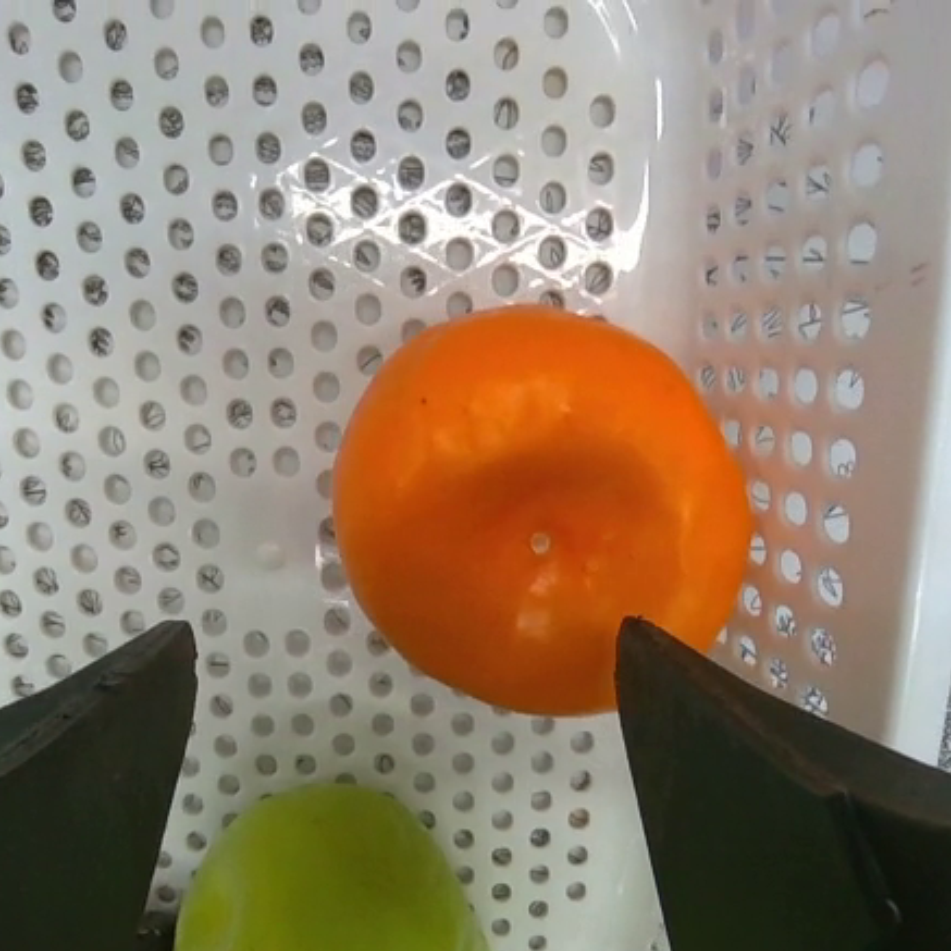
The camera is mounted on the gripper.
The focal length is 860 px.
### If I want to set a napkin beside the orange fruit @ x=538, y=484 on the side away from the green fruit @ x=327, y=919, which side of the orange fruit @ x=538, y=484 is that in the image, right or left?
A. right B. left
A

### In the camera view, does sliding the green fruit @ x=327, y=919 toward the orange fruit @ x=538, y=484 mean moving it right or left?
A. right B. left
A

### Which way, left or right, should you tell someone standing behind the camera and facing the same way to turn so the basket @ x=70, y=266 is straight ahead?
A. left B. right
A

